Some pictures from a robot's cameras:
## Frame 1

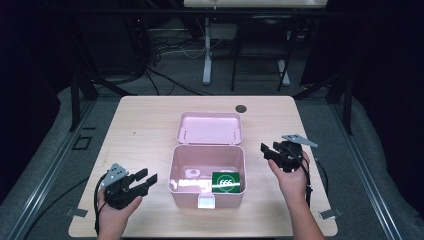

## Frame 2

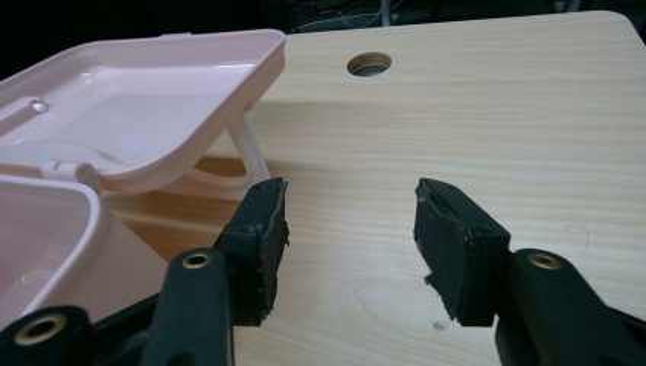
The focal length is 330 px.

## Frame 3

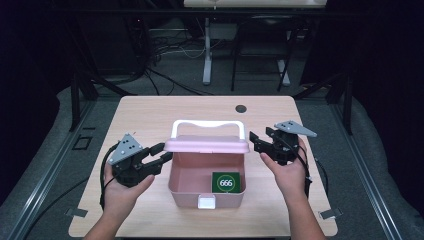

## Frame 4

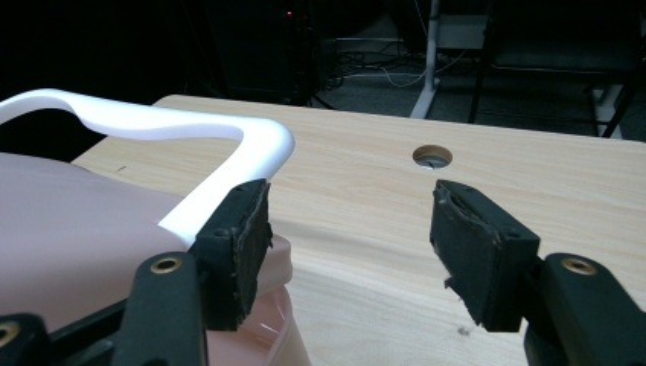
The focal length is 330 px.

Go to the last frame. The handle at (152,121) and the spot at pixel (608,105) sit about 181.5 centimetres from each other.
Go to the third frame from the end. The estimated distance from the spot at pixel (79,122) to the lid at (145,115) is 5.4 centimetres.
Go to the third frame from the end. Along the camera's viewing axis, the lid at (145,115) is 24.0 centimetres out.
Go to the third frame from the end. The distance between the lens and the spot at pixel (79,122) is 24.6 centimetres.
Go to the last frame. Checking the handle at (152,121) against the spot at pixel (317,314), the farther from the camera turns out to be the spot at pixel (317,314).
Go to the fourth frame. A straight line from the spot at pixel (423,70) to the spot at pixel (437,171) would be 170.4 centimetres long.
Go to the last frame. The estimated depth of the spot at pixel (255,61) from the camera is 159.7 centimetres.
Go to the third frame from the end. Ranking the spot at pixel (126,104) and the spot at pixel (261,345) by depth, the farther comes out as the spot at pixel (126,104).
